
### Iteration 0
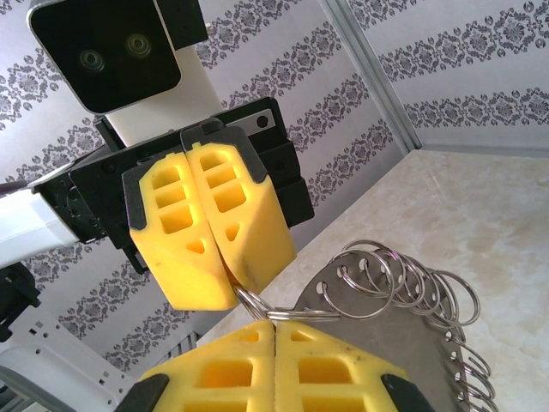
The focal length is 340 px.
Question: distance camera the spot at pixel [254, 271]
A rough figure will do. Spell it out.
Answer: Ten centimetres

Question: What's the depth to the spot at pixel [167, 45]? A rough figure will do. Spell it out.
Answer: Fourteen centimetres

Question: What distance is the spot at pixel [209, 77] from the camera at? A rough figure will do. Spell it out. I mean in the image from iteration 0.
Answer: Seventy-one centimetres


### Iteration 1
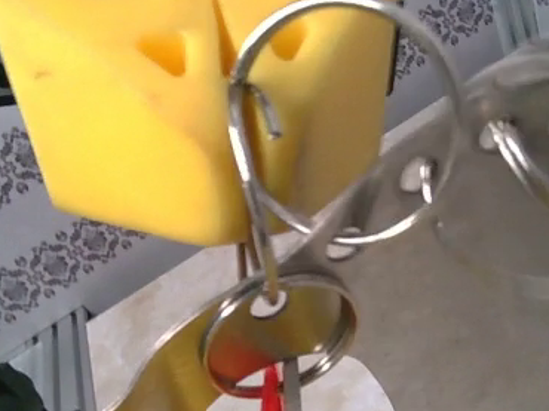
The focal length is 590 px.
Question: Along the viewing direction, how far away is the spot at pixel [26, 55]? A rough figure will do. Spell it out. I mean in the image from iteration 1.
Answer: Seven centimetres

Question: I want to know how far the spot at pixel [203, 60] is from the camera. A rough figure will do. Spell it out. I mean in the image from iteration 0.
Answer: Seventy centimetres

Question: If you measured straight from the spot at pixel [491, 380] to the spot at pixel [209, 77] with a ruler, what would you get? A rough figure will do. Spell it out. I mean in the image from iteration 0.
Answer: Sixty-nine centimetres

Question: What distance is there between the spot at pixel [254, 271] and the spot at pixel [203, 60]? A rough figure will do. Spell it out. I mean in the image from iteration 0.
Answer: Seventy centimetres

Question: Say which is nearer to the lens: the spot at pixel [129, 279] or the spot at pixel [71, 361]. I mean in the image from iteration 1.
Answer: The spot at pixel [71, 361]

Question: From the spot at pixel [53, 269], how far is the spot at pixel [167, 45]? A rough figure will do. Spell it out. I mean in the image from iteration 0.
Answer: Seventy-two centimetres

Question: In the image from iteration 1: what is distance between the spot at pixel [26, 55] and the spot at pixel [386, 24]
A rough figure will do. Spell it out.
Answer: Four centimetres

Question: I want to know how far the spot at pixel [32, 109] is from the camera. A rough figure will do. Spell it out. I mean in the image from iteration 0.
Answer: Sixty-two centimetres

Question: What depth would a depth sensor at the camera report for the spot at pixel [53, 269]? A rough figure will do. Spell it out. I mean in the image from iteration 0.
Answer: Sixty-nine centimetres

